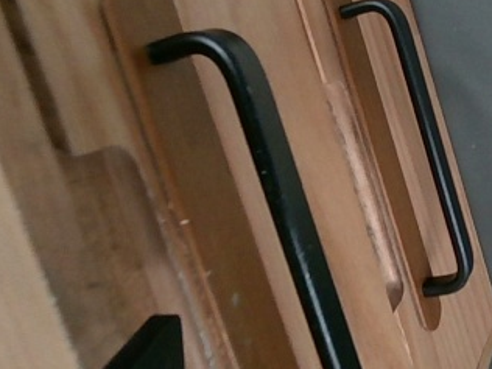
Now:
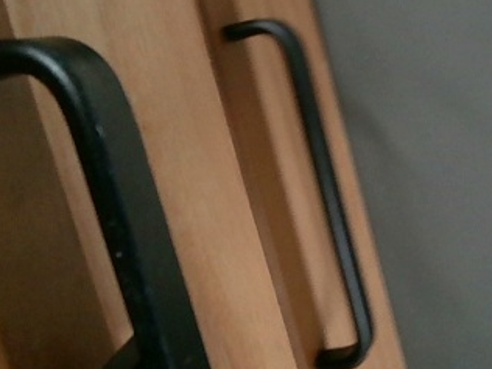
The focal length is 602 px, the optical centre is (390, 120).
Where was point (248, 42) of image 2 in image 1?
[358, 19]
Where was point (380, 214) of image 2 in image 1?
[471, 169]
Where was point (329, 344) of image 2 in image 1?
[433, 273]
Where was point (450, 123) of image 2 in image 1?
out of view
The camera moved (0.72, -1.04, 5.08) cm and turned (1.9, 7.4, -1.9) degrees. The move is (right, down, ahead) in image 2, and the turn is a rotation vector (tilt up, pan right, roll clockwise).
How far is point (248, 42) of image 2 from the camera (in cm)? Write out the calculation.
Match in image 1: (358, 19)
Lens distortion: small
Corrected for the turn = (358, 19) rotated by (-1.9, -7.4, 1.9) degrees = (283, 36)
Disparity in x = 283 - 248 = 35 px
Pixels from centre = 283 - 390 = -107 px
Depth = (focal length × move right - pixels from centre × move ahead) / disparity = (602 × 0.72 - (-107) × 5.08) / 35 = (433.44 - (-543.56)) / 35 = 977 / 35 = 27.9 cm
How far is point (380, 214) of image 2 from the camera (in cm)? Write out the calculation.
Match in image 1: (471, 169)
Lens distortion: small
Corrected for the turn = (471, 169) rotated by (-1.9, -7.4, 1.9) degrees = (391, 190)
Disparity in y = 190 - 214 = -24 px
Pixels from centre = 190 - 120 = 70 px
Depth = (focal length × move down - pixels from centre × move ahead) / disparity = (602 × (-1.04) - 70 × 5.08) / (-24) = (-626.08 - 355.6) / (-24) = -981.68 / (-24) = 40.9 cm
